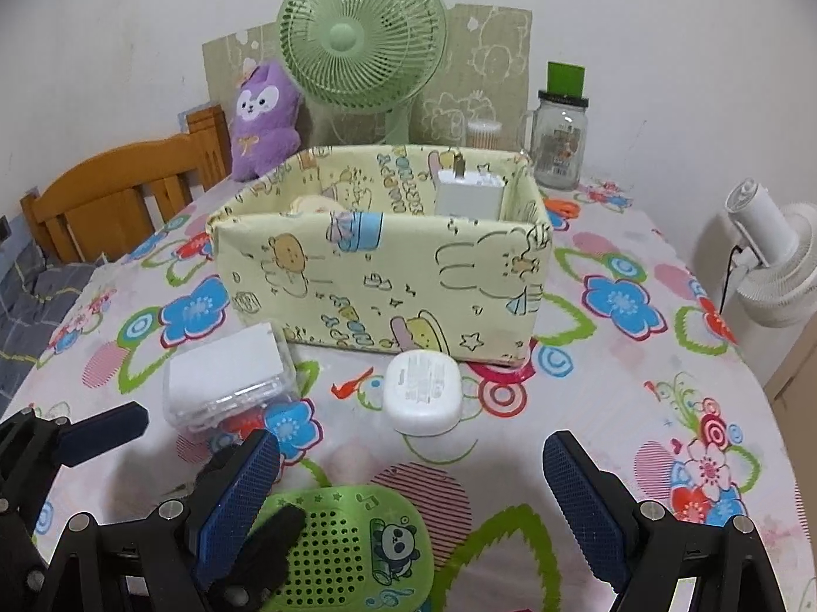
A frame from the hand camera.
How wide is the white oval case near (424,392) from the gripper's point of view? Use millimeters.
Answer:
Around 43 millimeters, I'd say.
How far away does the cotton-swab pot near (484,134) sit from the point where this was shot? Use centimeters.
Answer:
The camera is 47.6 centimeters from the cotton-swab pot near (484,134).
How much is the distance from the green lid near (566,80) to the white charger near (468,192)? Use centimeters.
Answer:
31.2 centimeters or so.
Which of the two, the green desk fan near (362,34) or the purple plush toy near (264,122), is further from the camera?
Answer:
The purple plush toy is the more distant one.
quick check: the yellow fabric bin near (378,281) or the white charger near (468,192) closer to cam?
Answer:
The yellow fabric bin.
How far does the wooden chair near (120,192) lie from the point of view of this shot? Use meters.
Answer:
I'd estimate 0.627 meters.
